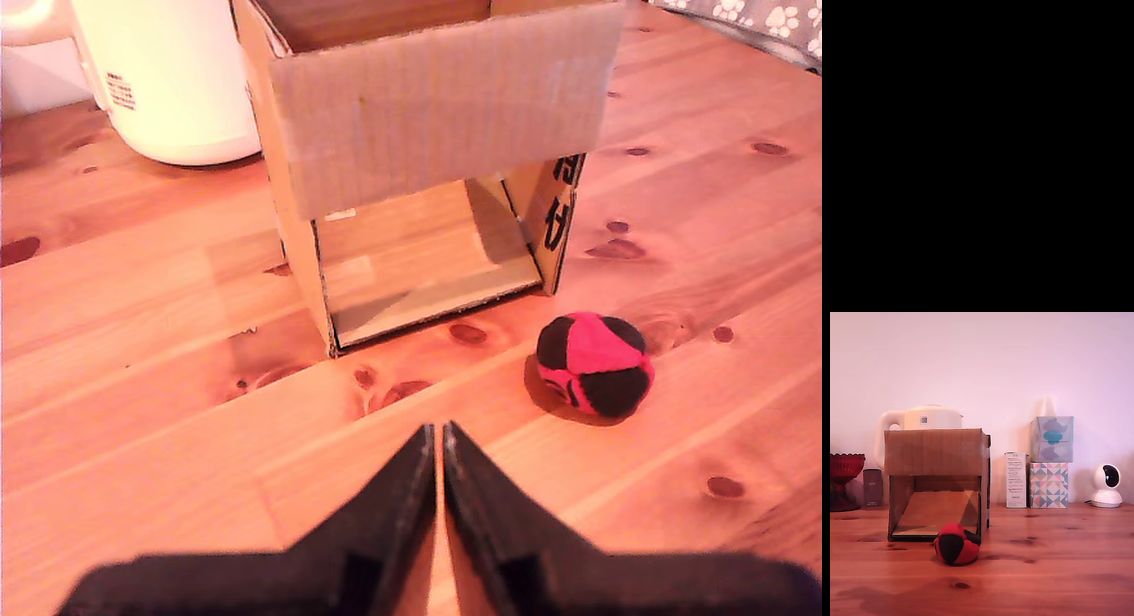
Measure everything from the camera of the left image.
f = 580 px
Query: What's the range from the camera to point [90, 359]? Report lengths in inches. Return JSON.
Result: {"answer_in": 13.6}
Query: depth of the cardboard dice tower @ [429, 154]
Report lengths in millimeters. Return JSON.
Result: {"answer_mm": 254}
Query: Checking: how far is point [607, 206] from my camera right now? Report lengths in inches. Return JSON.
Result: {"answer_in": 17.0}
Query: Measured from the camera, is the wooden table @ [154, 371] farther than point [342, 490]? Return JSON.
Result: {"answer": true}
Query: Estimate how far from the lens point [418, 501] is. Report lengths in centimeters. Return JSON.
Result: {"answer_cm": 9.3}
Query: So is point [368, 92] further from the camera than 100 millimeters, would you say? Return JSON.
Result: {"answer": true}
